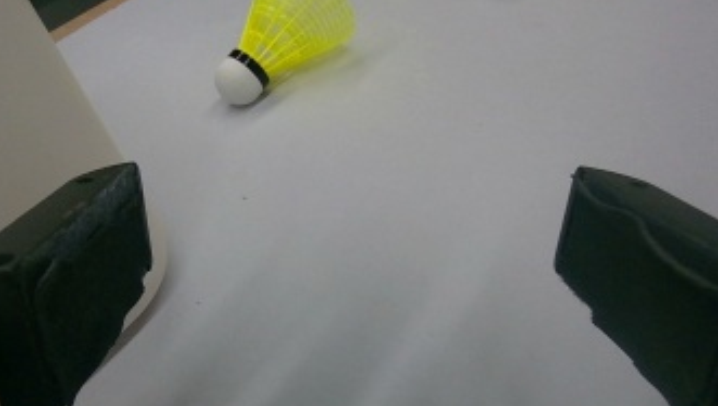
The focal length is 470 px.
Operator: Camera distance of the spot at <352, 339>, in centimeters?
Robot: roughly 15.4 centimeters
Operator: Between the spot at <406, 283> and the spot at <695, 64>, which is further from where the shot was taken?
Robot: the spot at <695, 64>
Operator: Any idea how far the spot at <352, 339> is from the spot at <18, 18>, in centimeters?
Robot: roughly 13.7 centimeters
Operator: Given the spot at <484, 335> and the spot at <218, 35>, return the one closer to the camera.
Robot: the spot at <484, 335>
